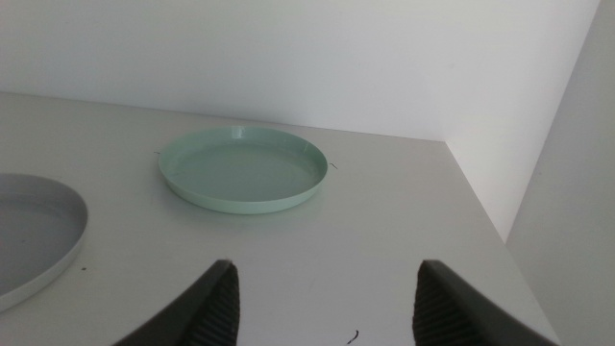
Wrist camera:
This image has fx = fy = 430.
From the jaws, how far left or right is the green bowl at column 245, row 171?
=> Left 7.9 centimeters.
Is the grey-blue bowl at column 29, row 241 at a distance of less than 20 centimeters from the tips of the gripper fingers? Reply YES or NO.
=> NO.
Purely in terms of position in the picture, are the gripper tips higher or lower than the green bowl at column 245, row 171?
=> Lower.
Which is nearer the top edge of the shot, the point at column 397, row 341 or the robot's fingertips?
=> The robot's fingertips.
